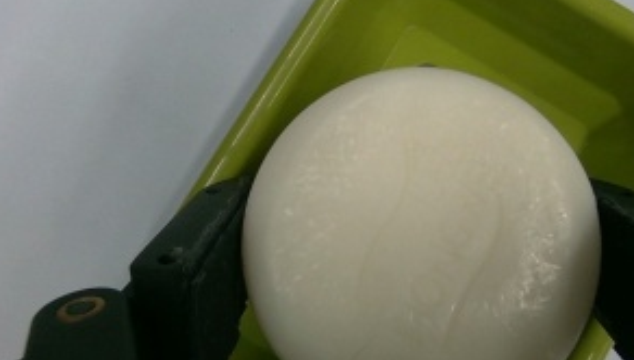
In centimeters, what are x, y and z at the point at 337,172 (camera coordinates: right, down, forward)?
(0.4, -0.1, 7.8)

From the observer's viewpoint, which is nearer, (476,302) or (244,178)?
(476,302)

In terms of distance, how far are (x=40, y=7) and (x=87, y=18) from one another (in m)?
0.015

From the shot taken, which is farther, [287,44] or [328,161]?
[287,44]

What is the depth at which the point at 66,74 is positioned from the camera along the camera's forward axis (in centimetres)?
14.8

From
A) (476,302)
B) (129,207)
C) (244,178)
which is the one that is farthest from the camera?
(129,207)

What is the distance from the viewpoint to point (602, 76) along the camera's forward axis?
11.4 cm

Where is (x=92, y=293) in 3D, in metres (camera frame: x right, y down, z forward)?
(-0.032, 0.017, 0.072)

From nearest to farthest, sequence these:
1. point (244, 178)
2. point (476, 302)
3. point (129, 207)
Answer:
1. point (476, 302)
2. point (244, 178)
3. point (129, 207)

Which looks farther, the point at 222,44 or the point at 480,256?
the point at 222,44

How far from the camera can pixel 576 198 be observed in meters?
0.074

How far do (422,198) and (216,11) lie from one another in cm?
10.1

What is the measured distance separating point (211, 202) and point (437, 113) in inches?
1.64

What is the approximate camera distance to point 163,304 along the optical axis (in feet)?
0.226

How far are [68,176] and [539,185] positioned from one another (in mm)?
129

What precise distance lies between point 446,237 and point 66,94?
124 millimetres

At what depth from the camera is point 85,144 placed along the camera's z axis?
0.475 ft

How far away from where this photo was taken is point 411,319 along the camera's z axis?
0.073 m

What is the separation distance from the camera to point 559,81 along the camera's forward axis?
0.398 ft

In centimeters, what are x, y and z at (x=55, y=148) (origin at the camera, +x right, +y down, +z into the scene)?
(-7.5, -0.9, 14.6)

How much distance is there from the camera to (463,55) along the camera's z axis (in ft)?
0.422

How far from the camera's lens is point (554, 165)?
7.4 centimetres

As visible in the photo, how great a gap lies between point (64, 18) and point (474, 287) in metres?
0.143
